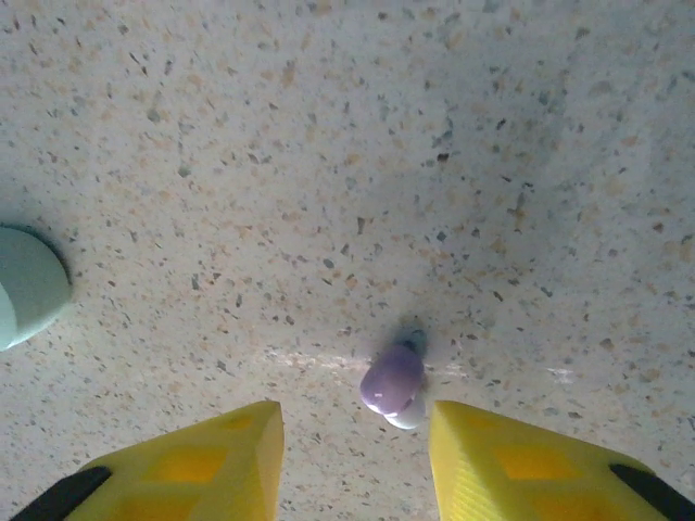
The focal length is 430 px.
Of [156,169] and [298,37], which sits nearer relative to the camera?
[298,37]

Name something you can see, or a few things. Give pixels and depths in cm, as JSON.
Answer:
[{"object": "counter", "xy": [327, 130], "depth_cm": 10.9}, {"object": "lavender-pink earbud", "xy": [393, 384], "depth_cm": 11.9}]

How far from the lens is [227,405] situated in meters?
0.16

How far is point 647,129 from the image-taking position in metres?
0.09

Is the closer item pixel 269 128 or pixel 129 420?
pixel 269 128

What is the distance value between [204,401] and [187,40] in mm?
120

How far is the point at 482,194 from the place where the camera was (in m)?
0.10

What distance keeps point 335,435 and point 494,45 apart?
12.6 centimetres

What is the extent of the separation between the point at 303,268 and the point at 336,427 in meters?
0.06

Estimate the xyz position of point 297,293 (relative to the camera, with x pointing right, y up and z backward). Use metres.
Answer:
(-0.016, -0.009, -0.130)

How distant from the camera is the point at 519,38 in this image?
0.09 metres

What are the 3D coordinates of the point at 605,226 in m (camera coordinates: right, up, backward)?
(0.061, 0.009, -0.100)

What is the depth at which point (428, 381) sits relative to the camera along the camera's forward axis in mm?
129

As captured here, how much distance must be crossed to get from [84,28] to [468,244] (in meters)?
0.12

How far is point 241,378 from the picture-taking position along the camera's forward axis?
14.9 cm

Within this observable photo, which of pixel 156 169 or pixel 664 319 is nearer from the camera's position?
pixel 664 319

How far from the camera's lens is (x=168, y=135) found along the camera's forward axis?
0.12 metres

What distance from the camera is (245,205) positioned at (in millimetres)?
124
